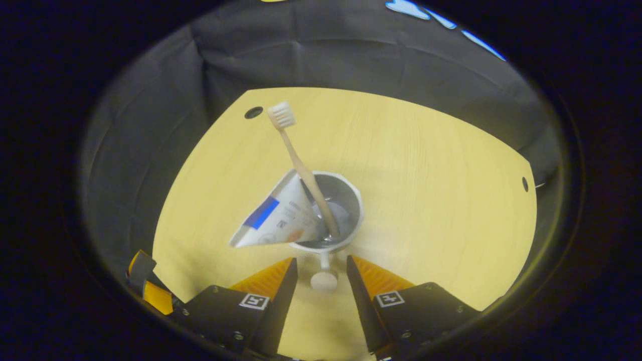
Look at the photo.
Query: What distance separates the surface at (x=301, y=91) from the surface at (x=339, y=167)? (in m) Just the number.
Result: 0.337
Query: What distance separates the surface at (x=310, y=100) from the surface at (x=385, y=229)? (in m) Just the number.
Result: 0.407
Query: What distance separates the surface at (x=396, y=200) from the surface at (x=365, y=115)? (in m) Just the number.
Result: 0.240
